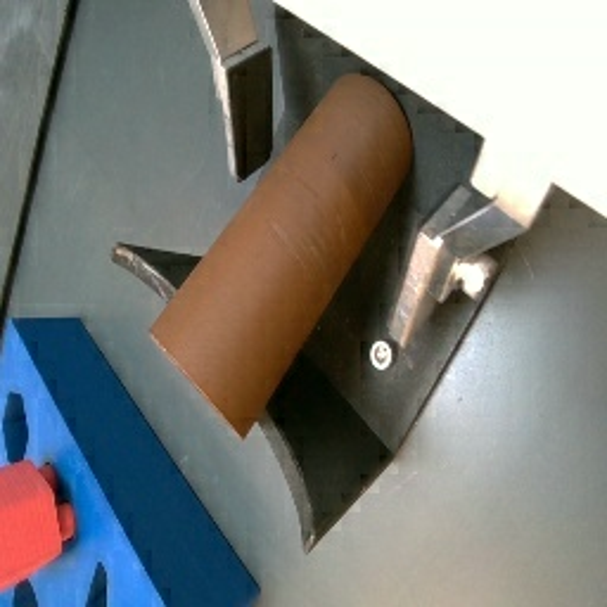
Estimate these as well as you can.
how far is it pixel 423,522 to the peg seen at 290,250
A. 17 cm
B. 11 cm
B. 11 cm
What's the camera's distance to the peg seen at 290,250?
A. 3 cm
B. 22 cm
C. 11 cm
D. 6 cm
C. 11 cm
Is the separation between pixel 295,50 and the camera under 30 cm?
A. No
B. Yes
B. Yes
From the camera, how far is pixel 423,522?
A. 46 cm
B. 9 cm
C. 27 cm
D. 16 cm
D. 16 cm
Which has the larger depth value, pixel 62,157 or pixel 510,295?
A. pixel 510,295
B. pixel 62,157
B. pixel 62,157
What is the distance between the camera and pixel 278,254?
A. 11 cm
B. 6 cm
A. 11 cm
